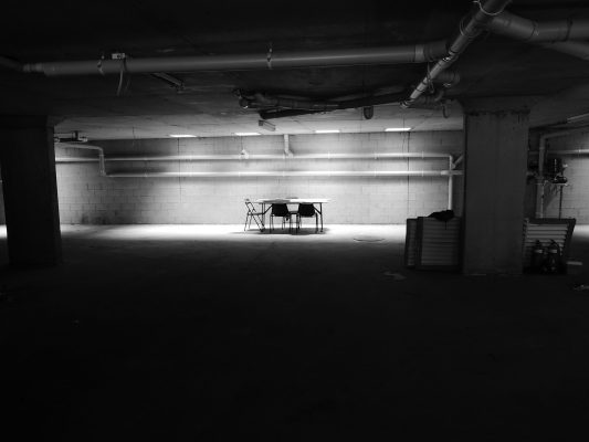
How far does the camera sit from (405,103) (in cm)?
529

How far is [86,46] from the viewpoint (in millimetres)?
3450

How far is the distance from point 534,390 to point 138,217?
11.3 m

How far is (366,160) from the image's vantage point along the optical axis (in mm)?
11199

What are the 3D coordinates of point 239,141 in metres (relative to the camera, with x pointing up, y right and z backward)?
(2.17, -1.52, -11.62)

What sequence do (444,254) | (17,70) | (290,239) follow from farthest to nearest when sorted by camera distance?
(290,239) > (444,254) > (17,70)

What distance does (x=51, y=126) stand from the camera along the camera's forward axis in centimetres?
677

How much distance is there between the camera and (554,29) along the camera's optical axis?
9.04 feet

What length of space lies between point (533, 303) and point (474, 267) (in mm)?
1393

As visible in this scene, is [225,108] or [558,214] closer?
[225,108]

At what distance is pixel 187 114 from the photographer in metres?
7.30

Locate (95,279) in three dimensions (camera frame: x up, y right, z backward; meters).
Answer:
(-0.80, -2.74, -5.78)

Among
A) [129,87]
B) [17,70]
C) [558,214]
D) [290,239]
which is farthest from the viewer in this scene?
[558,214]

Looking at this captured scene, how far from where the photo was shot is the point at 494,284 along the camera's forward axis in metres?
5.34

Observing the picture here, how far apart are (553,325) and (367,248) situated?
165 inches

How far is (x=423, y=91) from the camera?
4.62 m

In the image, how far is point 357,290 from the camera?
510 cm

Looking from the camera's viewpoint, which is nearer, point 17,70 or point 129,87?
point 17,70

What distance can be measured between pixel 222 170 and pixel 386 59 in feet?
29.3

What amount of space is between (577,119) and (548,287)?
5355mm

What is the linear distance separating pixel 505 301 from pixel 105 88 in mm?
5153

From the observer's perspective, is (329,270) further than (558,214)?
No

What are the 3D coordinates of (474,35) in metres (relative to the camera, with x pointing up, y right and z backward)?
(1.18, 1.15, -2.71)
